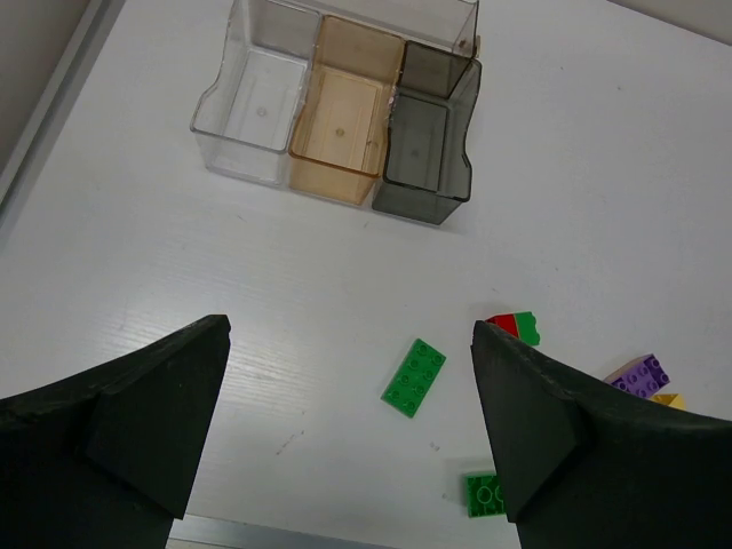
the box at column 344, row 109 depth from viewpoint (inches): 18
the green plate at column 414, row 375 depth value (inches): 16
d(the box at column 344, row 109, the green plate at column 414, row 375) (inches): 11
3D distance between the surface at column 427, row 93 and the surface at column 281, row 296 (inches): 11
the surface at column 714, row 132 depth from viewpoint (inches): 23
distance between the surface at column 313, row 106 and the surface at column 416, row 60 (inches): 4
the surface at column 79, row 120 depth (inches): 16
